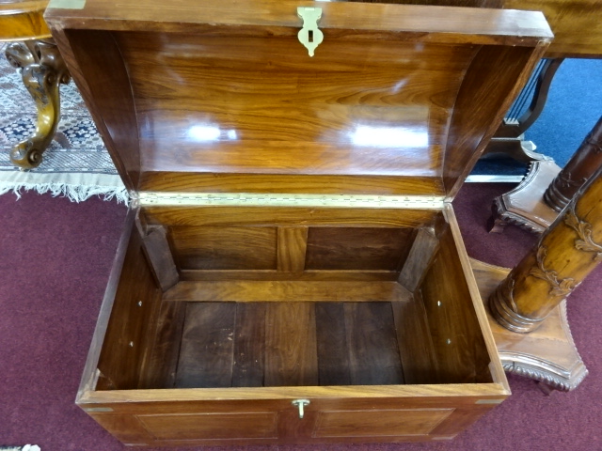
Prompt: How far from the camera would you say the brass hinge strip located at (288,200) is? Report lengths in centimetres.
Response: 149.2 cm.

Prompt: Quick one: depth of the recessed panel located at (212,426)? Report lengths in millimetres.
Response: 1361 mm.

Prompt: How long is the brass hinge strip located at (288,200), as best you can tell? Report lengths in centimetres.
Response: 72.7 cm.

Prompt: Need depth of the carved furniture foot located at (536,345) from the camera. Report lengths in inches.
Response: 64.7 in.

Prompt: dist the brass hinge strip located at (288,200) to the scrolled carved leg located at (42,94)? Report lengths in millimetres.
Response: 1071 mm.

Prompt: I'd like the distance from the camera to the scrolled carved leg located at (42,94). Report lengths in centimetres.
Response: 207.4 cm.

